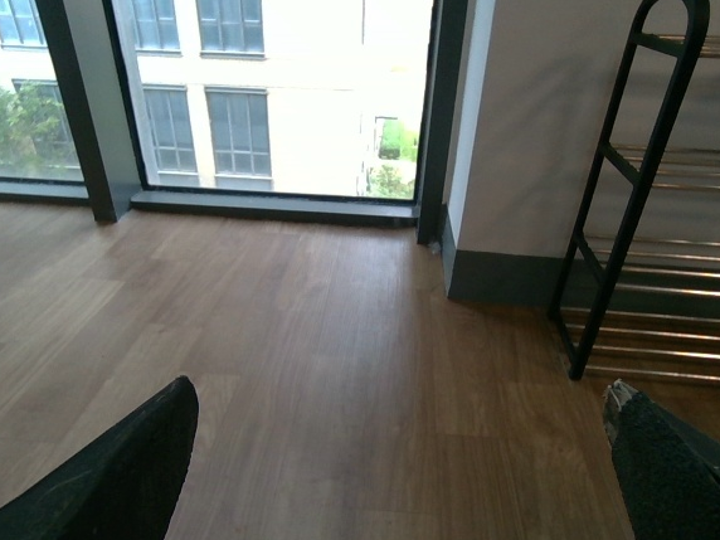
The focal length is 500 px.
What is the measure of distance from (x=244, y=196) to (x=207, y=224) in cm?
22.4

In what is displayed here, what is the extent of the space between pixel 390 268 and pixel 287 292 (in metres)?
0.245

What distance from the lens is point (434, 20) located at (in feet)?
4.140

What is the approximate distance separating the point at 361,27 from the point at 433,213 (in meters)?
0.529

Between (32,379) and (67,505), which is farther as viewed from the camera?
(32,379)

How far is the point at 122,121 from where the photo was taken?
142.1 cm

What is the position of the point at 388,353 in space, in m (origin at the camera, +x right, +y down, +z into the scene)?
(0.049, 0.145, 0.874)

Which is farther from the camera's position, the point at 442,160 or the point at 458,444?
the point at 442,160

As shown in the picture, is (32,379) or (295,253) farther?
(295,253)

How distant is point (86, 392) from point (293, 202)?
843 mm

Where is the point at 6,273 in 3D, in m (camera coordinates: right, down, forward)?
(-0.784, 0.008, 1.091)

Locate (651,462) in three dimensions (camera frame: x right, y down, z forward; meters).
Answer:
(0.049, 0.032, 0.083)

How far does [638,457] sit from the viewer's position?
0.086 meters

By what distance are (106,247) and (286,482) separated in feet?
2.734

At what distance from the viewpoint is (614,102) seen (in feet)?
2.592

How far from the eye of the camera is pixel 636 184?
0.657m

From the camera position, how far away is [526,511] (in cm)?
62.0

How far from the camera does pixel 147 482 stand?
0.078 m

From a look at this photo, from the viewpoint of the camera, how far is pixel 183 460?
0.091 m

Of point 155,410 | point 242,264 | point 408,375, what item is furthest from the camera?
point 242,264

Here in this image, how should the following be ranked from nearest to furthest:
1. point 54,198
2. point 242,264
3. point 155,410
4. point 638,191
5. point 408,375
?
1. point 155,410
2. point 638,191
3. point 408,375
4. point 242,264
5. point 54,198

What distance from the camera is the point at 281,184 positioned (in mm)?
1593

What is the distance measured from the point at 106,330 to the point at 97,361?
0.092m
